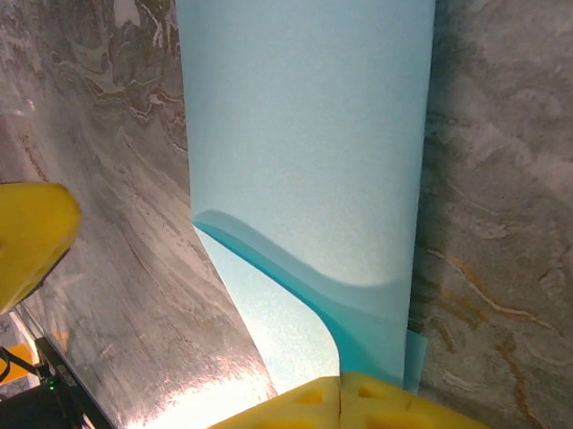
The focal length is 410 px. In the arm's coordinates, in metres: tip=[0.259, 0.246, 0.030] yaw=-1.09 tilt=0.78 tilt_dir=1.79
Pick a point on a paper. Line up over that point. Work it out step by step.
Paper: pixel (305, 80)
Going straight down, the gripper lands at: (381, 367)
Gap right in the picture ≈ -0.022 m
Gap up in the picture ≈ 0.070 m
Picture right, in the arm's axes = (cos(yaw), sin(yaw)) = (cos(-1.09), sin(-1.09)) = (0.462, -0.887)
Picture up, in the arm's axes = (-sin(yaw), cos(yaw)) = (0.887, 0.462)
Move = gap right * picture right + gap up * picture up = -0.022 * (0.462, -0.887) + 0.070 * (0.887, 0.462) = (0.052, 0.052) m
Goal = tip + move = (0.259, 0.246) + (0.052, 0.052) = (0.311, 0.298) m
Length of the move = sqrt(0.052^2 + 0.052^2) = 0.074 m
Already lined up (within 0.02 m)? 0.074 >= 0.02, so no
